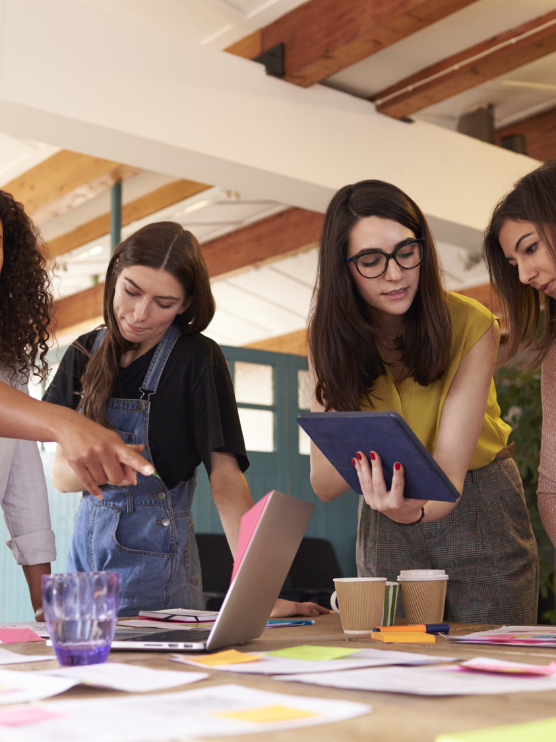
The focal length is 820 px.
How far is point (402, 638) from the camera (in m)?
1.11
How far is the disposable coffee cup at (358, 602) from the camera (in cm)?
127.6
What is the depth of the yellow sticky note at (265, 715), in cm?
61.0
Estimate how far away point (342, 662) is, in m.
0.87
